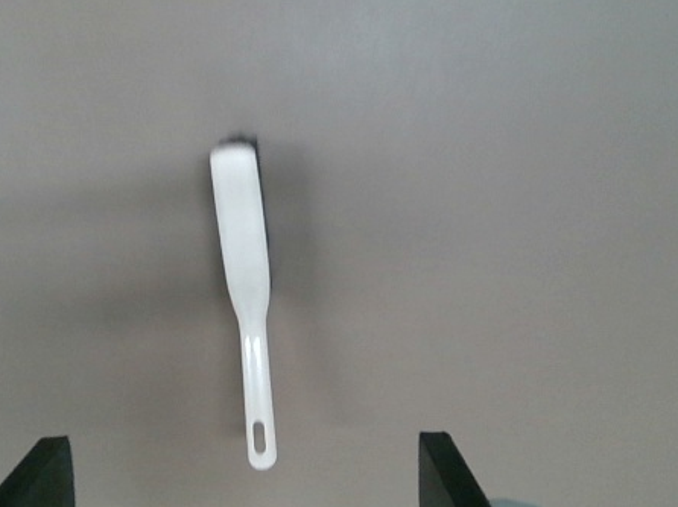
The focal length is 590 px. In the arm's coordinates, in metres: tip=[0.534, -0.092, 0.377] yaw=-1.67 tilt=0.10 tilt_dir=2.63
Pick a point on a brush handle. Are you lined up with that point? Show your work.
Brush handle: pixel (259, 409)
Where the gripper would land: (286, 207)
Error right in the image ≈ -0.023 m
Error up in the image ≈ -0.168 m
Image right, in the arm's axes = (cos(yaw), sin(yaw)) = (cos(-1.67), sin(-1.67)) = (-0.099, -0.995)
Image up, in the arm's axes = (-sin(yaw), cos(yaw)) = (0.995, -0.099)
Move = error right * image right + error up * image up = -0.023 * (-0.099, -0.995) + (-0.168) * (0.995, -0.099) = (-0.165, 0.040) m
Goal = tip + move = (0.534, -0.092) + (-0.165, 0.040) = (0.369, -0.052) m
Distance to move = sqrt((-0.165)^2 + 0.040^2) = 0.170 m
Lined up (within 0.02 m)? 0.170 >= 0.02, so no
